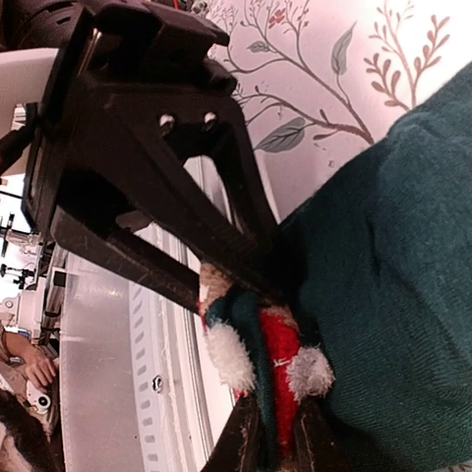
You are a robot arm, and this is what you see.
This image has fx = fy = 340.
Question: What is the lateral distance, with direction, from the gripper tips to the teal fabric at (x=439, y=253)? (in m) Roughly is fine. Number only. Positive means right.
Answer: 0.04

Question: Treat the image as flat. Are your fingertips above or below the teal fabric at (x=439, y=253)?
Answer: below

